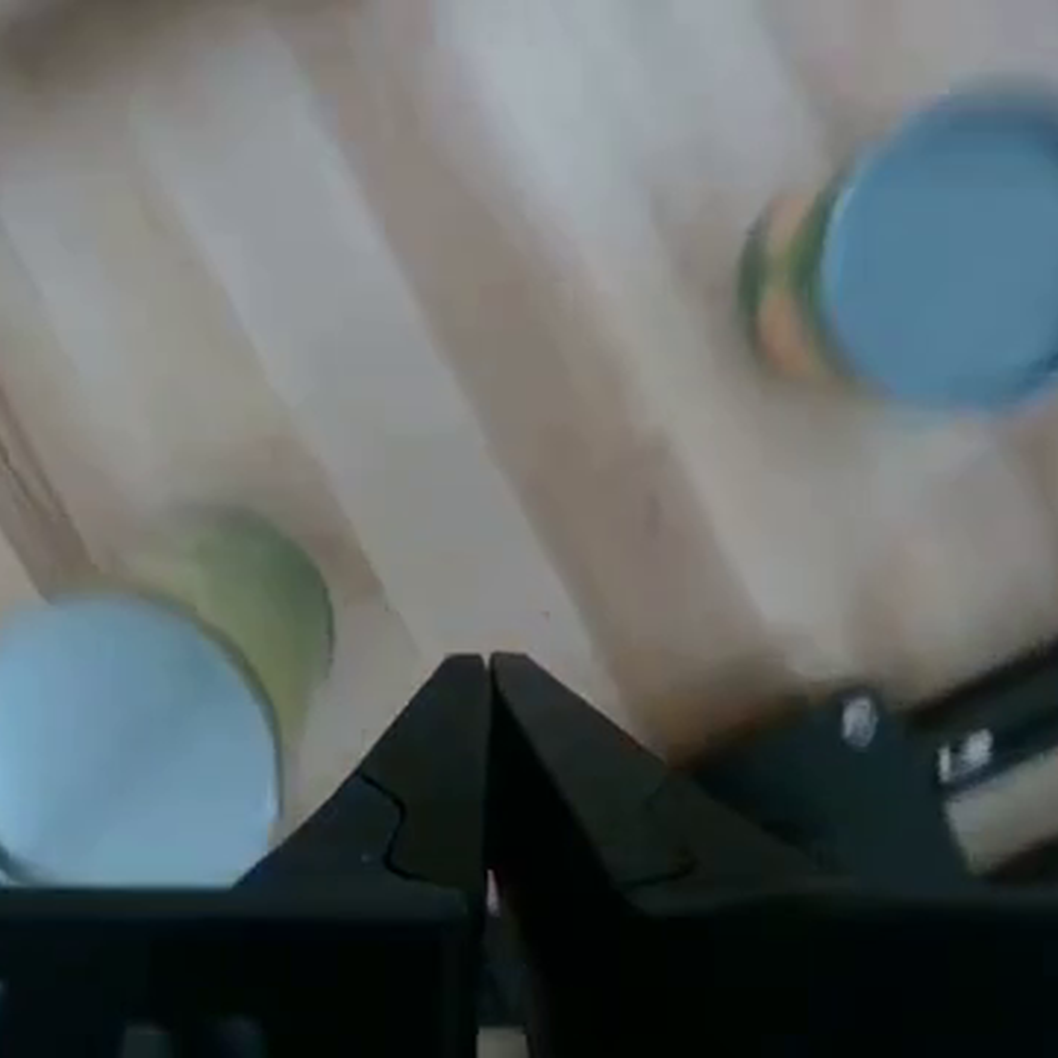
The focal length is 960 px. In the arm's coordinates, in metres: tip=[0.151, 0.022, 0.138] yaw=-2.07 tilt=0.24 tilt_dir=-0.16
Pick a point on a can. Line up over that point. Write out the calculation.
Can: at (936, 274)
Spot straight below the gripper: (482, 532)
Offset right in the picture ≈ 0.089 m
Offset up in the picture ≈ 0.060 m
Picture right, in the arm's axes = (cos(yaw), sin(yaw)) = (cos(-2.07), sin(-2.07)) = (-0.479, -0.878)
Picture up, in the arm's axes = (-sin(yaw), cos(yaw)) = (0.878, -0.479)
Move = offset right × picture right + offset up × picture up = 0.089 × (-0.479, -0.878) + 0.060 × (0.878, -0.479) = (0.010, -0.107) m
Target = tip + move = (0.151, 0.022) + (0.010, -0.107) = (0.161, -0.085) m
Distance to move = √(0.010² + (-0.107)²) = 0.107 m
Lined up to begin with (within 0.02 m)? 0.107 ≥ 0.02, so no
